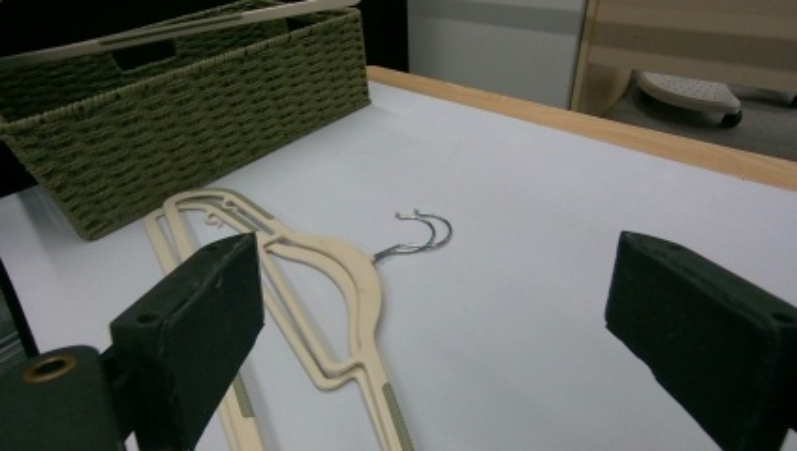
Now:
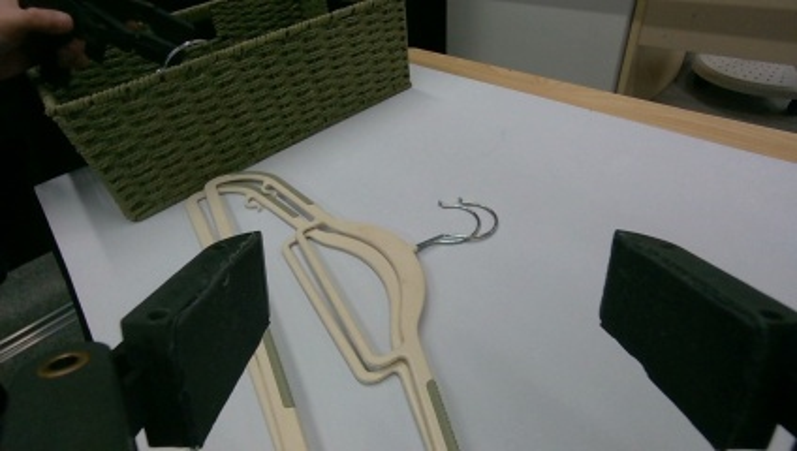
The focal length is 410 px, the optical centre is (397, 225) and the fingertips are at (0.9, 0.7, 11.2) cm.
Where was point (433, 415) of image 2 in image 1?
[388, 416]
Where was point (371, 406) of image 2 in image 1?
[329, 412]
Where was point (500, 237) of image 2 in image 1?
[455, 246]
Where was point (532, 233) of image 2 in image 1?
[485, 241]
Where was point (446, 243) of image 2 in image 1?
[402, 252]
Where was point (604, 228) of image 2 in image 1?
[557, 235]
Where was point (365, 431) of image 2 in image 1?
[323, 436]
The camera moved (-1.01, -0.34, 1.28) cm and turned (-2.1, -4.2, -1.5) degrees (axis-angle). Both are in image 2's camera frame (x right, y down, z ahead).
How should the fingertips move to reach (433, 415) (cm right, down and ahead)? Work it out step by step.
In image 1: (388, 416)
Lens distortion: small
Corrected for the turn = (388, 416) rotated by (2.1, 4.2, 1.5) degrees = (413, 398)
Disparity in x = 413 - 433 = -20 px
Pixels from centre = 413 - 397 = 16 px
Depth = (focal length × move right - pixels from centre × move ahead) / disparity = (410 × (-1.01) - 16 × 1.28) / (-20) = (-414.1 - 20.48) / (-20) = -434.58 / (-20) = 21.7 cm
Right of the camera = (x - centre x) × depth / focal length = (433 - 397) × 21.7 / 410 = 1.9 cm
Down from the camera = (y - centre y) × depth / focal length = (415 - 225) × 21.7 / 410 = 10.1 cm
Offset = (right, down, depth) - fingertips = (1.9, 10.1, 21.7) - (0.9, 0.7, 11.2) = (1.0, 9.4, 10.5) cm
Between the fingers? no
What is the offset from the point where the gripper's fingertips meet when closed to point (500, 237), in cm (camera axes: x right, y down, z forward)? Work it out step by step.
In image 1: (455, 246)
Lens distortion: small, but the point shifts too little to triangulate reliably
Depth ≈ 31.8 cm
Right of the camera = (x - centre x) × depth / focal length = (500 - 397) × 31.8 / 410 = 8.0 cm
Down from the camera = (y - centre y) × depth / focal length = (237 - 225) × 31.8 / 410 = 0.9 cm
Offset = (right, down, depth) - fingertips = (8.0, 0.9, 31.8) - (0.9, 0.7, 11.2) = (7.1, 0.2, 20.6) cm
Between the fingers? no
